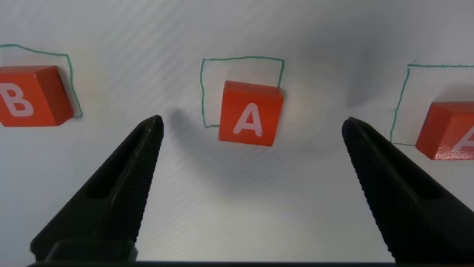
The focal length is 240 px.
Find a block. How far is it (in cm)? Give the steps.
Pixel: (252, 101)
Edge pixels: (247, 143), (254, 85)
Size in pixels = sqrt((254 - 247)^2 + (143 - 85)^2) = 58 px
True size ≈ 3.0 cm
Distance from the camera = focal length * true size / size in pixels = 240 * 3.0 / 58 = 12.4 cm
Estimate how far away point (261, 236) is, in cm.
17.9
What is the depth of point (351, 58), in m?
0.120
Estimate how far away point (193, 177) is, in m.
0.156
